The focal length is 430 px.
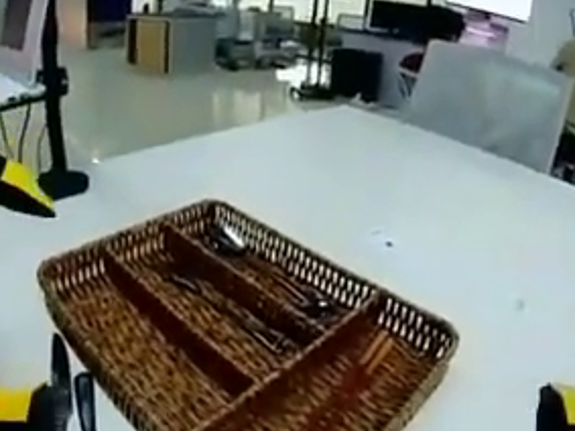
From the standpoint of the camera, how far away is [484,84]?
1.044m

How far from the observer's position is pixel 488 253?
0.605m

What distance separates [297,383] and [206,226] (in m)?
0.258

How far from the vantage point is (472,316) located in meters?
0.475

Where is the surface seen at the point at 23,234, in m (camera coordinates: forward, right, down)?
(0.521, -0.370, 0.028)

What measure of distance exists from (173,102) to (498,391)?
409.3cm

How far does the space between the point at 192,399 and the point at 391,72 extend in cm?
439.9

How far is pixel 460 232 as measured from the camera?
2.153 ft

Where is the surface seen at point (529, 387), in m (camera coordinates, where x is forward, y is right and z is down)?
(0.373, 0.252, 0.180)

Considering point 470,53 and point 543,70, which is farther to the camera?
point 470,53

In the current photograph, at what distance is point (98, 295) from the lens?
1.415ft

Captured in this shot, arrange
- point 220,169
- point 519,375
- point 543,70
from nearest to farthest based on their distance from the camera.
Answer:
point 519,375, point 220,169, point 543,70

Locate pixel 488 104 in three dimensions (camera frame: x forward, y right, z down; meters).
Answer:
(1.041, 0.540, -0.297)

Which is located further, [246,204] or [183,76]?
[183,76]

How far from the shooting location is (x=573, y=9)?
3782 mm

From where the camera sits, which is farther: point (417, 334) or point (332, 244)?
point (332, 244)

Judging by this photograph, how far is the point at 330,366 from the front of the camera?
0.378 meters

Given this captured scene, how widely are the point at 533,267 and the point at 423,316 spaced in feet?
1.001

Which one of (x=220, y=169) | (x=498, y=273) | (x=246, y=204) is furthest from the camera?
(x=220, y=169)

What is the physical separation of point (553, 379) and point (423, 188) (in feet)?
1.562

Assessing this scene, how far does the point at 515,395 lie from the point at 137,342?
1.240 ft

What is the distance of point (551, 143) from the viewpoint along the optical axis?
0.940 m

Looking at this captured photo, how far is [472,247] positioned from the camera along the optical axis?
61.8 centimetres
